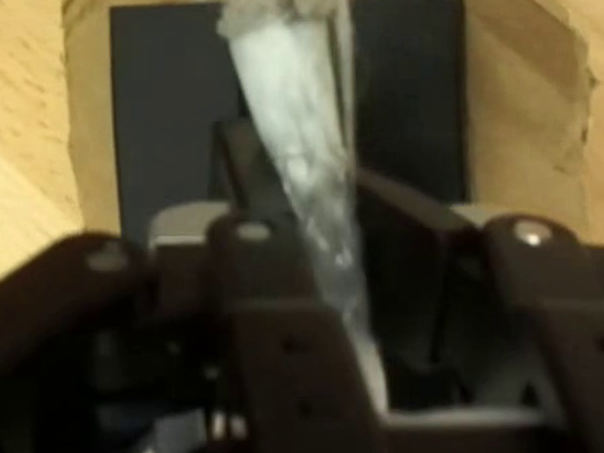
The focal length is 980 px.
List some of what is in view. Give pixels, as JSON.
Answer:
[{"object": "black board", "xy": [166, 101]}]

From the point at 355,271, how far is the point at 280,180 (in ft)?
0.057

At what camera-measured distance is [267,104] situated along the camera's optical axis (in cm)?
14.5

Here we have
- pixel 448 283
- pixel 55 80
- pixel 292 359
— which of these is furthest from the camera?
pixel 55 80

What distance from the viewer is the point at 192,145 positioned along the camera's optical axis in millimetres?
199

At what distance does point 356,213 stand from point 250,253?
27 millimetres

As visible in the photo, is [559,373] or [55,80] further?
[55,80]

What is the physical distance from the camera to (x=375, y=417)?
9.0 cm

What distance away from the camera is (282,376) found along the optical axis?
0.307 feet

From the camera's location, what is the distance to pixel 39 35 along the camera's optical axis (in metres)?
0.259

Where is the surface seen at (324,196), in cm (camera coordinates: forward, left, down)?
(14.7, -0.3, -0.5)

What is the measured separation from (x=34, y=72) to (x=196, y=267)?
153 mm

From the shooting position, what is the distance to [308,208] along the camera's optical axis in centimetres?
14.7

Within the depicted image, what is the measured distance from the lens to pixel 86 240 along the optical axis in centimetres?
11.8

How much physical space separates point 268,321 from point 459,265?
0.035 metres

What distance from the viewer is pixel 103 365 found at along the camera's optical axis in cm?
11.7

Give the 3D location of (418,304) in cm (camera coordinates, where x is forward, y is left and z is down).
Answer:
(11.9, -1.3, 0.9)
